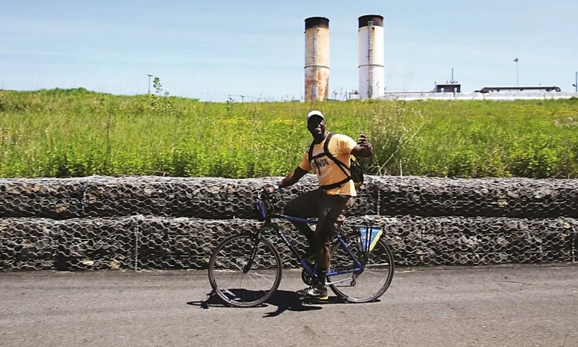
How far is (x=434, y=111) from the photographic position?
18755 millimetres

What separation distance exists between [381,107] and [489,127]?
3.48m

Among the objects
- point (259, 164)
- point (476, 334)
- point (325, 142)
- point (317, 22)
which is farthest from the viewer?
point (317, 22)

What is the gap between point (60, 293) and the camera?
662 centimetres

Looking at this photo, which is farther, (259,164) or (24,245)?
(259,164)

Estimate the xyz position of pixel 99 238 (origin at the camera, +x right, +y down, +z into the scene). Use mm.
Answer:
(-2376, 819, 7516)

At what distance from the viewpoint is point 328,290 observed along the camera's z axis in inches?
270

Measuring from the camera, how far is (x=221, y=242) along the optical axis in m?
6.42

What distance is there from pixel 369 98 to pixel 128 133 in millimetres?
11833

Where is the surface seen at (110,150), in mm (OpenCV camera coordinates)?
(-2904, -373, 9717)

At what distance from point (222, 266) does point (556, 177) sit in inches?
238

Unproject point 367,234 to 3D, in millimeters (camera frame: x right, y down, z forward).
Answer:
(873, 682, 6582)

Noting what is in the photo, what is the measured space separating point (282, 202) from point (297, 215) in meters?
1.37

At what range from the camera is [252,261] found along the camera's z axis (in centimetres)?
648

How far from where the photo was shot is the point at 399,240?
772cm

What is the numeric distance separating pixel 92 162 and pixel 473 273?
19.1 ft

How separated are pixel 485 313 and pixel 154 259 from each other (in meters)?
4.03

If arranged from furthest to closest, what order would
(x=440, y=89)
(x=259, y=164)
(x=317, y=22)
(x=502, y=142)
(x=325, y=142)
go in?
(x=440, y=89), (x=317, y=22), (x=502, y=142), (x=259, y=164), (x=325, y=142)

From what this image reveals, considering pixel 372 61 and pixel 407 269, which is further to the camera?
pixel 372 61

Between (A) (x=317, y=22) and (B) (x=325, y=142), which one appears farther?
(A) (x=317, y=22)

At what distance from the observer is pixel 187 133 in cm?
1196

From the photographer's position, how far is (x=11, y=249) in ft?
24.4

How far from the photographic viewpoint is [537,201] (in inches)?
317
